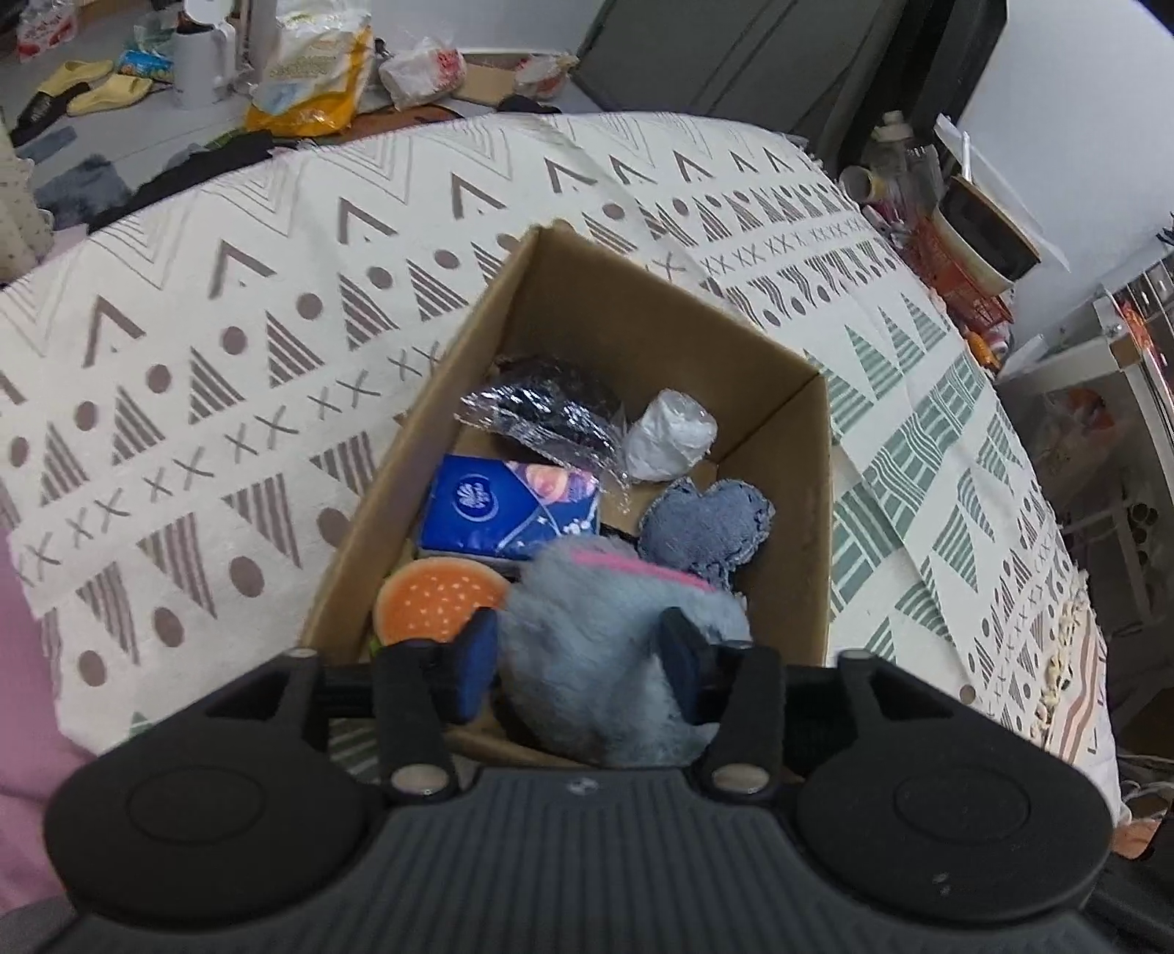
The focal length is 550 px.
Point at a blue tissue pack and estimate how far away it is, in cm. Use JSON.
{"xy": [491, 511], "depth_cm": 22.2}
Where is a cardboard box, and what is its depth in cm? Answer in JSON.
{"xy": [564, 296], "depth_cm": 25.2}
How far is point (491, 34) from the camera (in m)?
1.070
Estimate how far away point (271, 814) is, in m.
0.048
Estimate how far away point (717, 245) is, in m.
0.430
